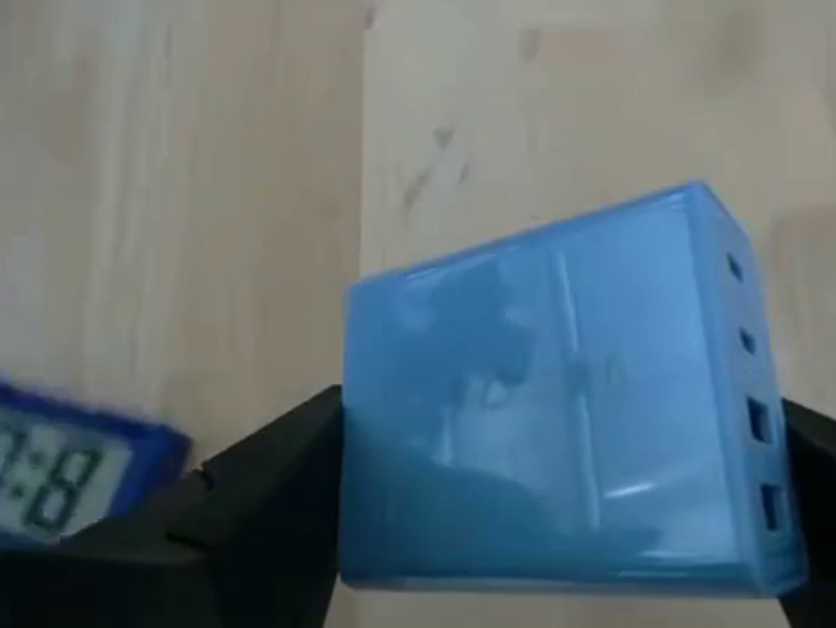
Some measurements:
What's the distance from the claw tips to the light-blue block at column 556, row 407 in mm? Answer in a sentence.
Measured from the fingertips, the light-blue block at column 556, row 407 is 30 millimeters away.

